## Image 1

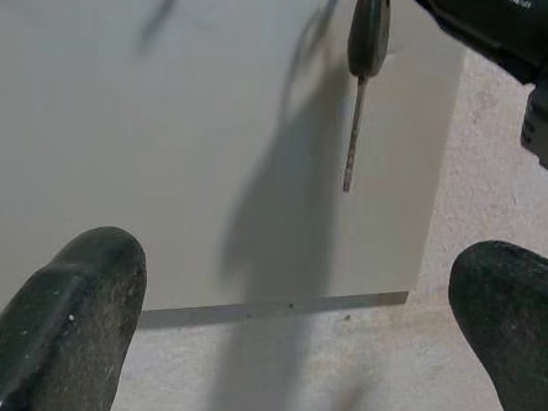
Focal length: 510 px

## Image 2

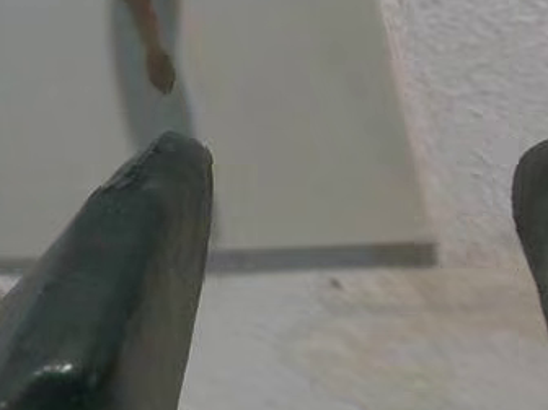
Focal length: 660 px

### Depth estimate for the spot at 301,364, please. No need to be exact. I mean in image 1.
255 mm.

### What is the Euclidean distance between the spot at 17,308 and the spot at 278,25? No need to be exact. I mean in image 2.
That's roughly 118 mm.

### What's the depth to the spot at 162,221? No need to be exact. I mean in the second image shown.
Its depth is about 73 mm.

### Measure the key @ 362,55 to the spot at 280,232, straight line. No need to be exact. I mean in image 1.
Close to 82 mm.

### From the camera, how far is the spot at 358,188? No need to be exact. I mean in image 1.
I'd estimate 230 mm.

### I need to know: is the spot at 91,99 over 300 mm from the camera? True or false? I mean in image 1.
False

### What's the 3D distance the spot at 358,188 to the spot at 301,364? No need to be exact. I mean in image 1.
It's about 96 mm.

